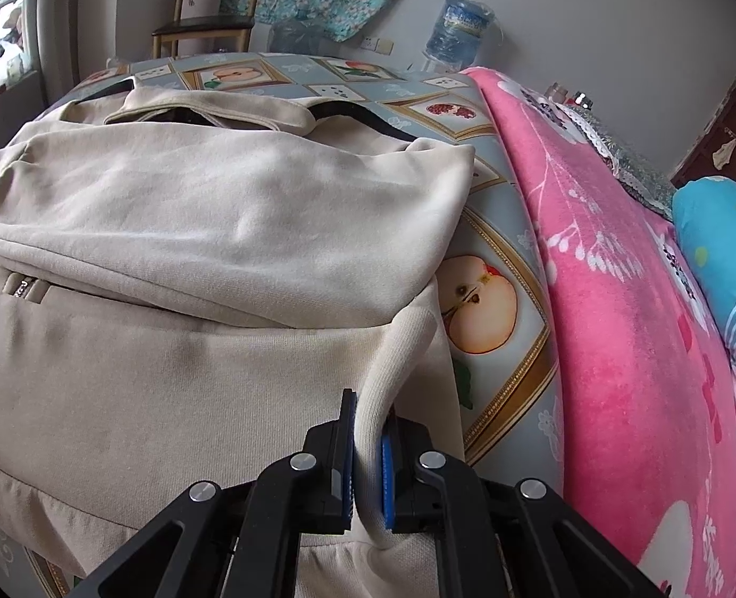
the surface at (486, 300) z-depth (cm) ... 18
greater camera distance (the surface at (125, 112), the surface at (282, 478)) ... surface at (125, 112)
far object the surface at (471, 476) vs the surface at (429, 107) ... surface at (429, 107)
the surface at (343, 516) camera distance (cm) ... 6
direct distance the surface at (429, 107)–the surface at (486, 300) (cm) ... 31
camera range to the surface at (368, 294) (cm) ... 15
